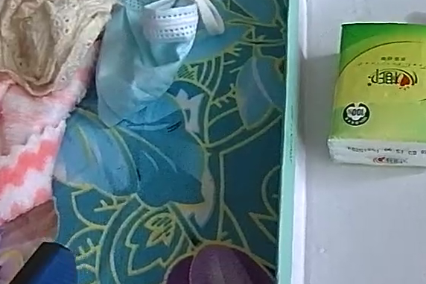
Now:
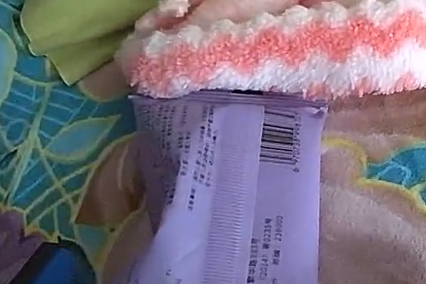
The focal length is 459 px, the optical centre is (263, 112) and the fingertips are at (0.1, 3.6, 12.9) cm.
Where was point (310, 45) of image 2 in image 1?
out of view
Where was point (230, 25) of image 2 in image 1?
out of view
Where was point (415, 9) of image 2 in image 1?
[5, 164]
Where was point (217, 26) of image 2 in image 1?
out of view
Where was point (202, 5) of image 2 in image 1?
out of view
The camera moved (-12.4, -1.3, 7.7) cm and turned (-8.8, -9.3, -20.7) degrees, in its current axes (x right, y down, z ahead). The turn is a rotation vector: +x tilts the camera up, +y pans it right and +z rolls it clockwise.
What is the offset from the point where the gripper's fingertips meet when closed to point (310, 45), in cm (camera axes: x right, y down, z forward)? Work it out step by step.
Match in image 1: out of view, so can't triangulate
Estimated depth ≈ 12.3 cm
Right of the camera = (x − centre x) × depth ÷ focal length = (310 − 263) × 12.3 ÷ 459 = 1.3 cm
Down from the camera = (y − centre y) × depth ÷ focal length = (45 − 112) × 12.3 ÷ 459 = -1.8 cm
From the fingertips = (right, down, depth) − fingertips = (1.3, -1.8, 12.3) − (0.1, 3.6, 12.9) = (1.2, -5.4, -0.6) cm
Between the fingers? no
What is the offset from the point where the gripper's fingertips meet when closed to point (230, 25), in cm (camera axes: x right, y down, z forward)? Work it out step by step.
Match in image 1: out of view, so can't triangulate
Estimated depth ≈ 12.7 cm
Right of the camera = (x − centre x) × depth ÷ focal length = (230 − 263) × 12.7 ÷ 459 = -0.9 cm
Down from the camera = (y − centre y) × depth ÷ focal length = (25 − 112) × 12.7 ÷ 459 = -2.4 cm
From the fingertips = (right, down, depth) − fingertips = (-0.9, -2.4, 12.7) − (0.1, 3.6, 12.9) = (-1.0, -6.0, -0.2) cm
Between the fingers? no
